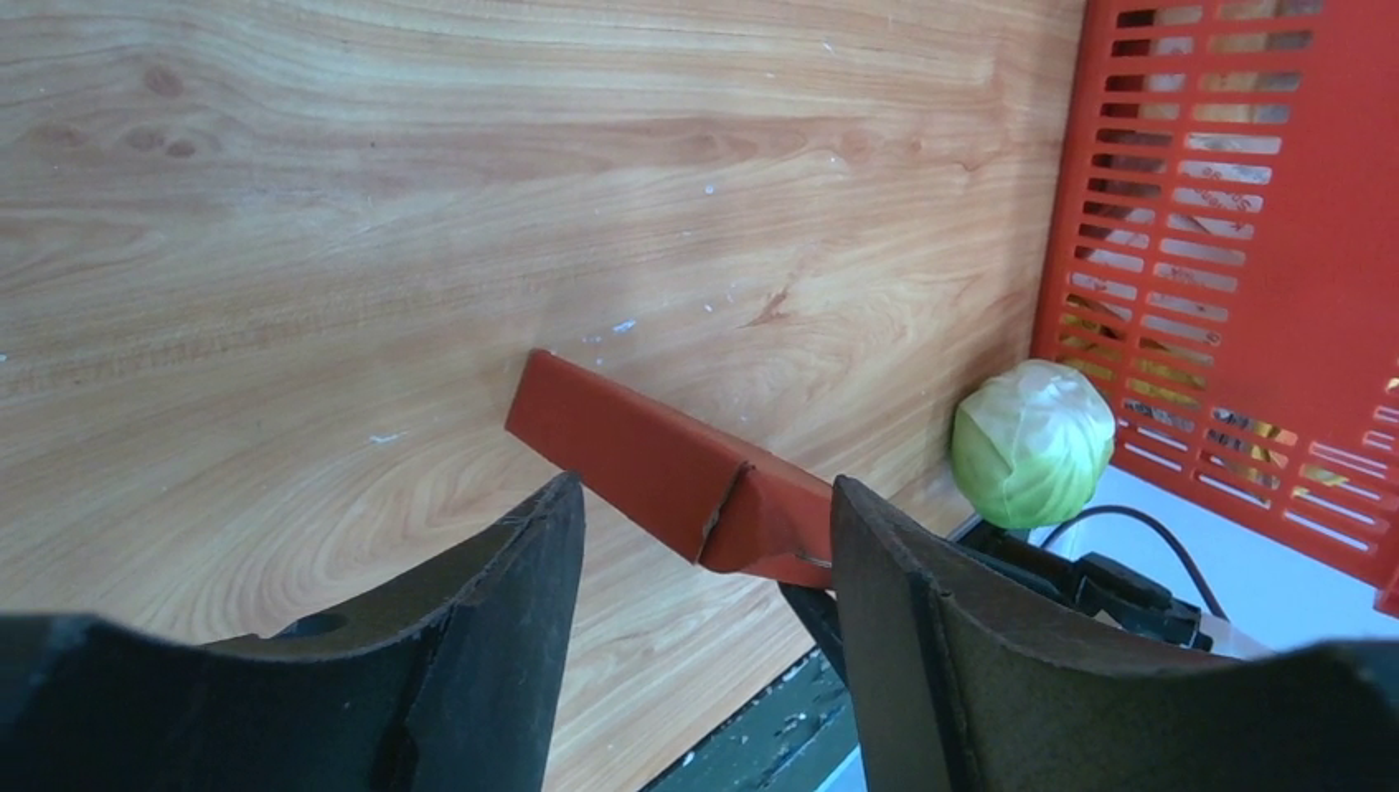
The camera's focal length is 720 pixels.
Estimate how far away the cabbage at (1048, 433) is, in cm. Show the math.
True size ≈ 9.2 cm
Opposite edges: (968, 498), (1097, 395)
Size in the image = √((1097 - 968)² + (498 - 395)²) = 165 px
Distance from the camera = focal length × true size / size in the image = 720 × 9.2 / 165 = 40.1 cm
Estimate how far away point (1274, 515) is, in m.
0.420
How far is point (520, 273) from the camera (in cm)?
19.2
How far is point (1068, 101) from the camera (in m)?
0.429
